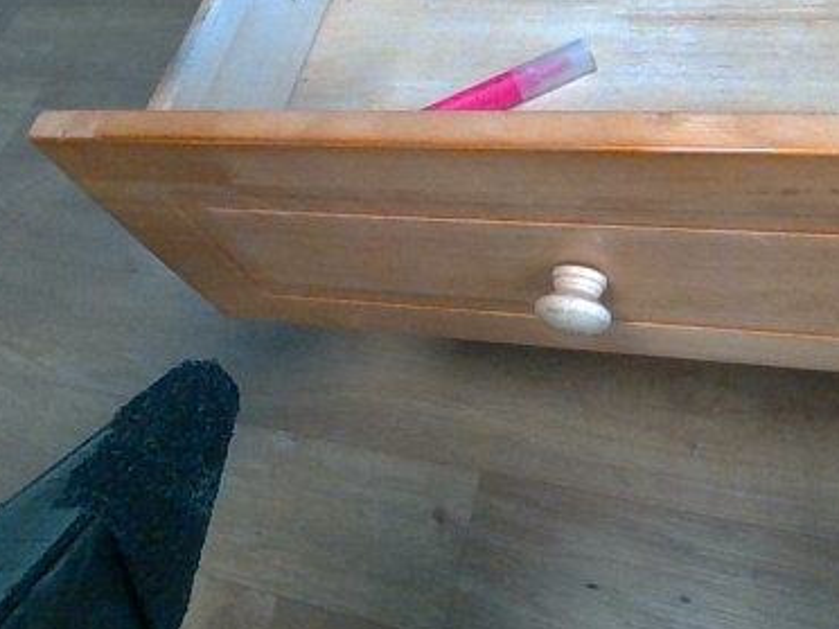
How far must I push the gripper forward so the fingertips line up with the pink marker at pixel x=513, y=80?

Roughly 29.4 centimeters

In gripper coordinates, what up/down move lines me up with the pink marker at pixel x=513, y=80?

9.0 centimeters down

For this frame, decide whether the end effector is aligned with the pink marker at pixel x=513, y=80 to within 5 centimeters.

No

